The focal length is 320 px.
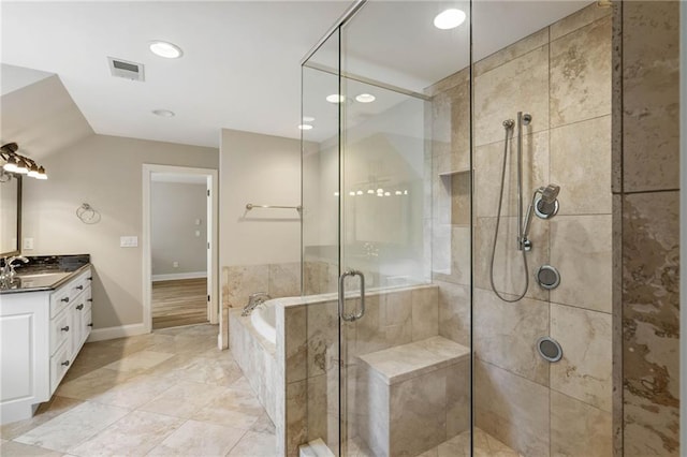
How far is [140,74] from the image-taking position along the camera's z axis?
2240mm

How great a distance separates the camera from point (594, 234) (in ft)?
5.01

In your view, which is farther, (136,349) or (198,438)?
(136,349)

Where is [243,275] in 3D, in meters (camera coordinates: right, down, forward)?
(-1.10, 0.51, 3.48)

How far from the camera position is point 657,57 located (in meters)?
0.39

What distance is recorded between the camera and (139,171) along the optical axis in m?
3.84

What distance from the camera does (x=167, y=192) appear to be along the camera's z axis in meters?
7.21

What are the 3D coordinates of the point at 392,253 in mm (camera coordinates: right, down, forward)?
(323, 167, 2104)

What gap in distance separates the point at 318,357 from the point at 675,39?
182 cm

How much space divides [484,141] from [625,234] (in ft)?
5.76

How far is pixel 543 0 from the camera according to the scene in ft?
4.98

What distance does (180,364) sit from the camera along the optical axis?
304cm

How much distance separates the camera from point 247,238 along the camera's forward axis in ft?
11.6

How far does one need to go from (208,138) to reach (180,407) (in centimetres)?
287

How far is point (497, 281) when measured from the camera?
6.42 ft

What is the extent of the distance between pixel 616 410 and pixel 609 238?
1394 mm

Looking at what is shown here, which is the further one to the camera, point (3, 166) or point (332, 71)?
point (3, 166)

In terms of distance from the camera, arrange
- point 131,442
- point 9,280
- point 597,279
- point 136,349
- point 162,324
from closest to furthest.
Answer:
1. point 597,279
2. point 131,442
3. point 9,280
4. point 136,349
5. point 162,324

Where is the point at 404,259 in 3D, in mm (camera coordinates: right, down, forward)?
(409, 206, 2148)

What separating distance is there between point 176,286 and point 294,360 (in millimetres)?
5548

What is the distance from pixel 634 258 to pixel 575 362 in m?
1.56

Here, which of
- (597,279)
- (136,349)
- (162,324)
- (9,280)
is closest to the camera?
(597,279)

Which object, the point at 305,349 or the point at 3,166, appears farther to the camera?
the point at 3,166
